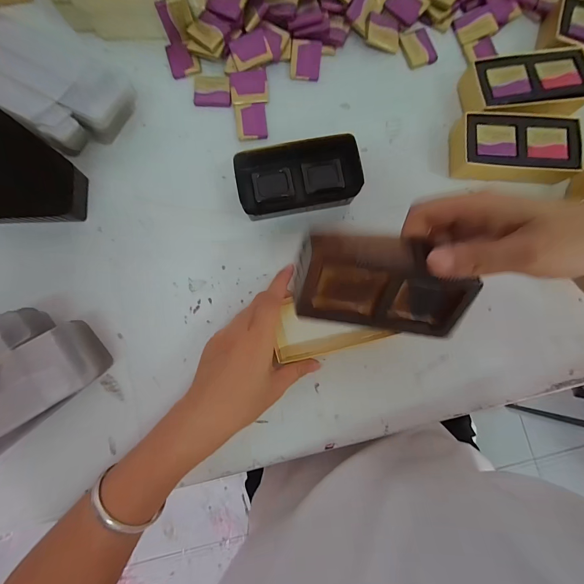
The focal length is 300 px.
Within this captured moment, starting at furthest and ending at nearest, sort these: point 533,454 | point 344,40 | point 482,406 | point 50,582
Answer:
point 533,454 > point 344,40 > point 482,406 > point 50,582

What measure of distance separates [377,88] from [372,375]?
0.309m

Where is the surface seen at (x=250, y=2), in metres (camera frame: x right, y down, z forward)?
(-0.044, -0.308, 0.323)

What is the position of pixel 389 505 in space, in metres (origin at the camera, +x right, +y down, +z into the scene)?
(0.075, 0.165, 0.235)

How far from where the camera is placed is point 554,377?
0.989 ft

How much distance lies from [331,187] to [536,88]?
0.228 meters

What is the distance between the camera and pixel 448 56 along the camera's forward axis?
33.8 cm

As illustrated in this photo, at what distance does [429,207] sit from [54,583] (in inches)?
13.71

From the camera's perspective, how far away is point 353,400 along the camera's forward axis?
0.299m

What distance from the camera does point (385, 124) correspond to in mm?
331

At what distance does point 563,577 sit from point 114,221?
1.416ft

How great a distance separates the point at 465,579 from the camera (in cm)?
17.3

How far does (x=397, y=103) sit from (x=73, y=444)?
1.575 ft

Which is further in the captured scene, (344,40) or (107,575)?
(344,40)

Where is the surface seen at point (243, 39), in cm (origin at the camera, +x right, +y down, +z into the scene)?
(-5.1, -26.8, 32.3)

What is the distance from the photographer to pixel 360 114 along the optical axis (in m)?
0.332

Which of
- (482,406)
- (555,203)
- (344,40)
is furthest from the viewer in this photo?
(344,40)

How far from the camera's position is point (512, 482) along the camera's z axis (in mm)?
246

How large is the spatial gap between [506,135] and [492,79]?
0.199ft

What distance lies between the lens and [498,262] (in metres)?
0.163

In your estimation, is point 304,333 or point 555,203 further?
point 304,333

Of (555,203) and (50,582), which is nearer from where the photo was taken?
(555,203)

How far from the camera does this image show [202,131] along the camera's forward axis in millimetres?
327
